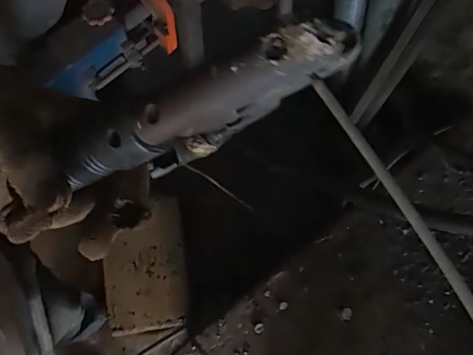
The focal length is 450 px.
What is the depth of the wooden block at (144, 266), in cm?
108.0
